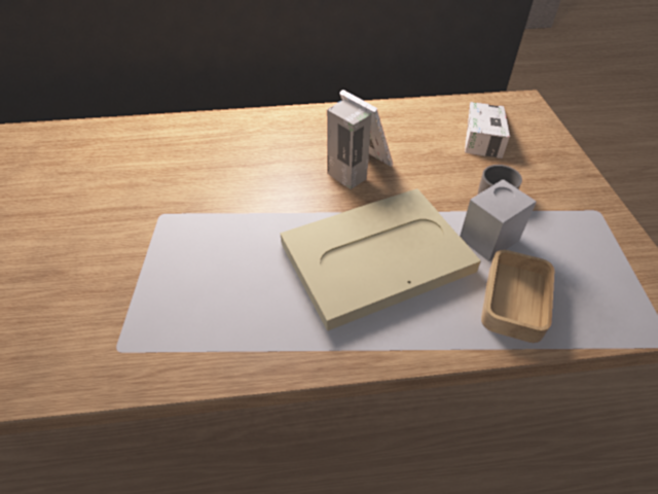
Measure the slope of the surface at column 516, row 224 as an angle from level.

~90°.

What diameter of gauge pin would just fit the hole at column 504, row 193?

~3 centimeters.

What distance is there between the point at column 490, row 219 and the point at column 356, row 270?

~18 centimeters.

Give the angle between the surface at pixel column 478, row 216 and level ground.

~90°.

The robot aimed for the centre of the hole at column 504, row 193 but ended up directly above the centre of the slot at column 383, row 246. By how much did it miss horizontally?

~16 centimeters.

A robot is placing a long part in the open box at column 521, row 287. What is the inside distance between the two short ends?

~10 centimeters.

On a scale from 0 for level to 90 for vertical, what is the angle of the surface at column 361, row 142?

~90°.

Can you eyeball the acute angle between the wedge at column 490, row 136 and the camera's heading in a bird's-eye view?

~15°.

